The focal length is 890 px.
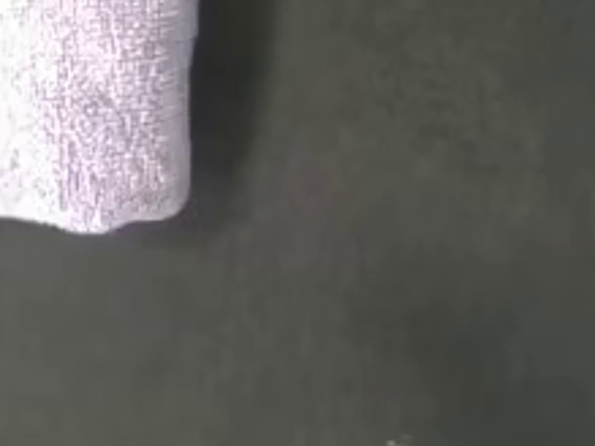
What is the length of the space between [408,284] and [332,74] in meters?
0.060

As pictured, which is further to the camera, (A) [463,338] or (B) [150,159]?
(A) [463,338]

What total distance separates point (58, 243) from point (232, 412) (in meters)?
0.071

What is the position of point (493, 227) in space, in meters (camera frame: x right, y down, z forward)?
(0.050, 0.001, 0.237)

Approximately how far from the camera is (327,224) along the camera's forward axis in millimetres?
242

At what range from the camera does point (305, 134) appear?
0.237 metres

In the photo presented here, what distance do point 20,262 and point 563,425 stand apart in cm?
15.9

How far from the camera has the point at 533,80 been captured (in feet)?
0.746

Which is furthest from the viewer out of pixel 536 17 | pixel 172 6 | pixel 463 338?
pixel 463 338

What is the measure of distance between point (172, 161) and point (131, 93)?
0.022 metres

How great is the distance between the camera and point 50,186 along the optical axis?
0.676 ft

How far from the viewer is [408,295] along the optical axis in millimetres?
244

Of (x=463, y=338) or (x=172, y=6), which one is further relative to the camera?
(x=463, y=338)

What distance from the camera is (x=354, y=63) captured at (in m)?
0.231

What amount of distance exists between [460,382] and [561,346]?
0.028 m

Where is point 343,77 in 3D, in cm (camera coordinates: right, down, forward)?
(1.1, -3.8, 23.2)

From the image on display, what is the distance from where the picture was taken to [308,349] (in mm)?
251

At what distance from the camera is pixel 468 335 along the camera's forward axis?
24.5 cm

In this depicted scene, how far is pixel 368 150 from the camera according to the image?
0.774ft

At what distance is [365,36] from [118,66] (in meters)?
0.067

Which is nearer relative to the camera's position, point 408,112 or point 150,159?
point 150,159

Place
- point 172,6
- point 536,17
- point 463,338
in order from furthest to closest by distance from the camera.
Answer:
1. point 463,338
2. point 536,17
3. point 172,6

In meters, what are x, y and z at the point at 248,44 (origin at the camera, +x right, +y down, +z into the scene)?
(-0.013, -0.047, 0.233)
